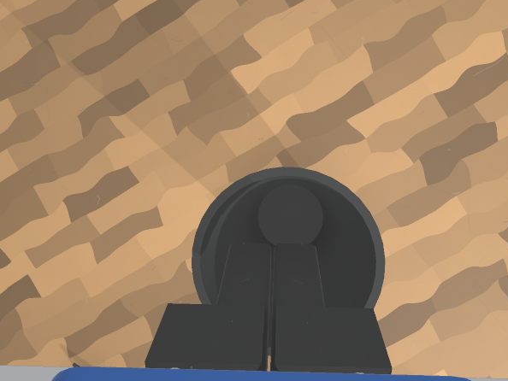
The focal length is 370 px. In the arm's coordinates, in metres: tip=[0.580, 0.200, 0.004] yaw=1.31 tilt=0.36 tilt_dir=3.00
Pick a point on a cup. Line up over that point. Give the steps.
Cup: pixel (294, 222)
Going straight down, the gripper lands at: (282, 216)
Error right in the image ≈ 0.008 m
Error up in the image ≈ -0.003 m
Image right, in the arm's axes = (cos(yaw), sin(yaw)) = (cos(1.31), sin(1.31)) = (0.258, 0.966)
Image up, in the arm's axes = (-sin(yaw), cos(yaw)) = (-0.966, 0.258)
Move = error right × image right + error up × image up = 0.008 × (0.258, 0.966) + (-0.003) × (-0.966, 0.258) = (0.005, 0.007) m
Target = tip + move = (0.580, 0.200) + (0.005, 0.007) = (0.585, 0.207) m
Distance to move = √(0.005² + 0.007²) = 0.009 m
Lined up before the move (within 0.02 m)? 0.009 < 0.02, so yes
